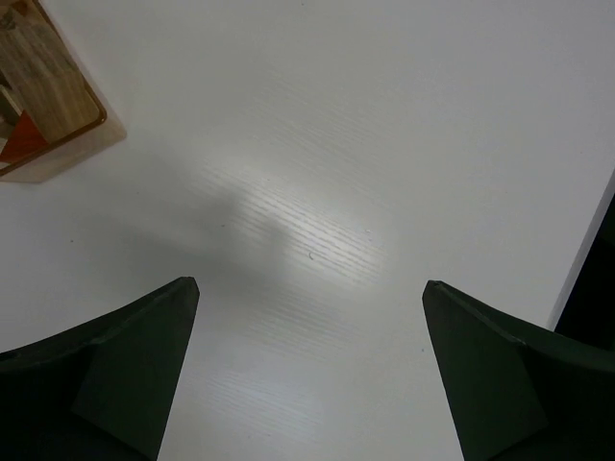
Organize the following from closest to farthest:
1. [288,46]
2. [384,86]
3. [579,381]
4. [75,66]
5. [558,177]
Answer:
[579,381]
[75,66]
[288,46]
[384,86]
[558,177]

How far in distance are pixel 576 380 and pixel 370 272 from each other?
0.261 meters

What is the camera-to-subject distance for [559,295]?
0.373 metres

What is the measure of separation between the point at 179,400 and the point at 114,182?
17.5 centimetres

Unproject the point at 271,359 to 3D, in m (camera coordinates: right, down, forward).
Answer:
(-0.035, 0.102, 0.310)

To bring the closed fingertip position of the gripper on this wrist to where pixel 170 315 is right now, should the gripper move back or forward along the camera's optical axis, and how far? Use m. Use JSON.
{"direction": "back", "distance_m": 0.026}

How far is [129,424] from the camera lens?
9.5 cm

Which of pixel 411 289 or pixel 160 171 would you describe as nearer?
pixel 160 171

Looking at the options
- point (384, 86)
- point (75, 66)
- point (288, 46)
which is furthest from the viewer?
point (384, 86)

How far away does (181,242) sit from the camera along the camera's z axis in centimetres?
28.8

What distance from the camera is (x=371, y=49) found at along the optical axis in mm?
311

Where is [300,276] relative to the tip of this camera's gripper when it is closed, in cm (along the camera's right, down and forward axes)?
(-0.9, 1.2, 16.2)

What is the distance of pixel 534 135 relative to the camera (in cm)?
35.3

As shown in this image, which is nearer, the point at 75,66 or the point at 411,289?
the point at 75,66

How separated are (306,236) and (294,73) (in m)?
0.130

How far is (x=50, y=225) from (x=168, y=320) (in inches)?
8.12

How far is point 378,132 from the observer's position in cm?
31.7

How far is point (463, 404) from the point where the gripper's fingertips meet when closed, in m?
0.067

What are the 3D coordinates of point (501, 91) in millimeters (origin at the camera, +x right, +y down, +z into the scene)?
(170, -131, 342)

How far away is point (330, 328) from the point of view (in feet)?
1.048

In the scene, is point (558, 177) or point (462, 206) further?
point (558, 177)

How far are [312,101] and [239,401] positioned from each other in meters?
0.251

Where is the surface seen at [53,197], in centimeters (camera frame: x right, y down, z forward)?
(-18.6, -2.7, 26.6)

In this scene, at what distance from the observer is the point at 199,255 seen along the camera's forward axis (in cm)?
29.1

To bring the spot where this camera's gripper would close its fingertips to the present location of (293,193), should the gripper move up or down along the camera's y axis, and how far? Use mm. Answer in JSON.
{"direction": "up", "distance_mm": 55}

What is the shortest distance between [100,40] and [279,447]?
0.344 meters

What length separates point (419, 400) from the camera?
1.131ft
